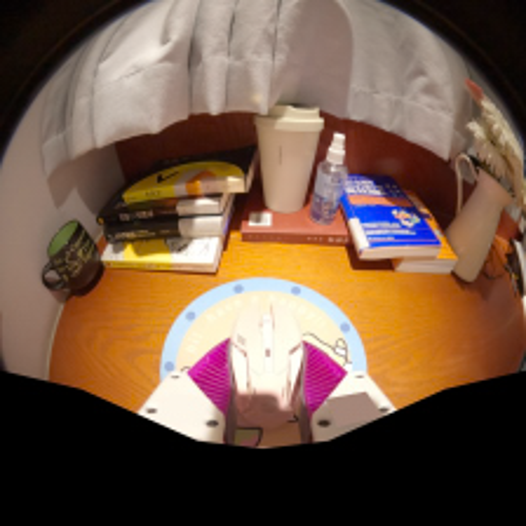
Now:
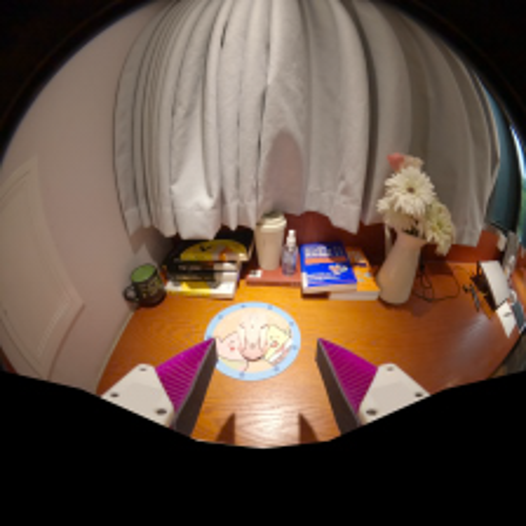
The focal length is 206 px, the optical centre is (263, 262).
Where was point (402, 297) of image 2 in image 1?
[475, 271]
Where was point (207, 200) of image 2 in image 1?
[156, 51]
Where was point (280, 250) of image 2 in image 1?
[310, 173]
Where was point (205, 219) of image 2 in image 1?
[144, 86]
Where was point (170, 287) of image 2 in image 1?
[108, 256]
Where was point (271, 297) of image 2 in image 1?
[294, 265]
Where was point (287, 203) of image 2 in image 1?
[323, 92]
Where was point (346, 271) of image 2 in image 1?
[419, 222]
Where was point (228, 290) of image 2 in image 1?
[207, 254]
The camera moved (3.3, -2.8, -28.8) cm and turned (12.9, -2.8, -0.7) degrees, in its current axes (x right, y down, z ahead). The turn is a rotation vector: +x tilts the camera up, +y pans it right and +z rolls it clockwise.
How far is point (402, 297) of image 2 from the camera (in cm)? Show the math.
Same point in image 1: (475, 271)
Lens distortion: too large to triangulate
Depth by eye: about 47.5 cm
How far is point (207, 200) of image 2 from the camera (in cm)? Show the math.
Same point in image 1: (156, 51)
Lens distortion: too large to triangulate
Depth by eye: about 40.1 cm
